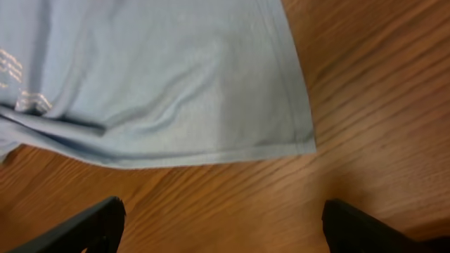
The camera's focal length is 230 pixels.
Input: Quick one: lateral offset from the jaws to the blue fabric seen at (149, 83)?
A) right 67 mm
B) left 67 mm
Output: B
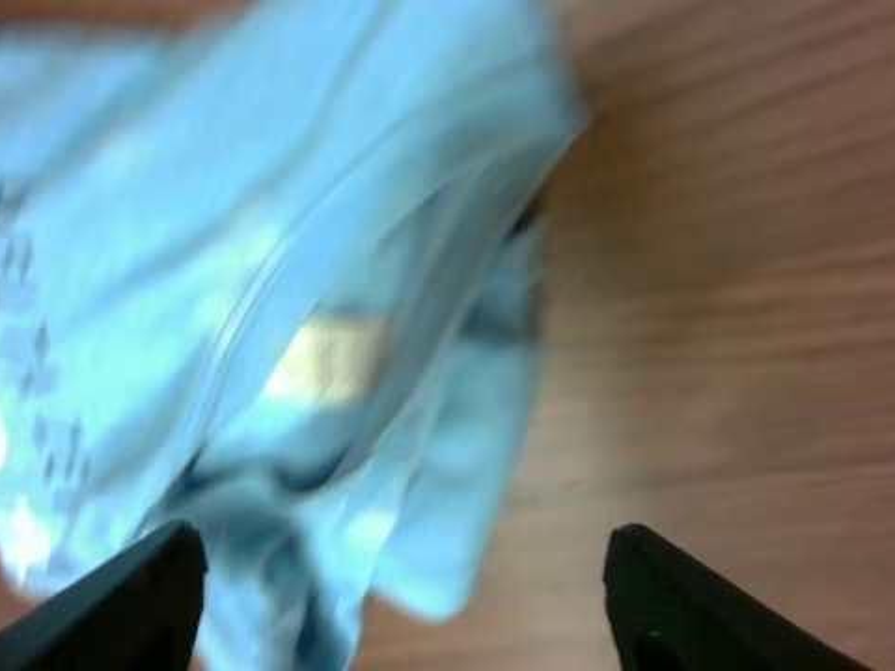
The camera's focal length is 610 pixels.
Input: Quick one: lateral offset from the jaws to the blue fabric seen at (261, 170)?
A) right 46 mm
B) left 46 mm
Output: B
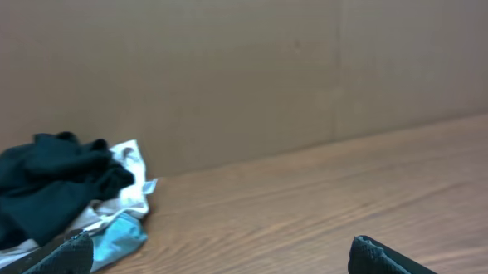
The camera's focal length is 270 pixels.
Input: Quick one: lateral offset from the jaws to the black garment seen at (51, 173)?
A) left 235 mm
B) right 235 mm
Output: A
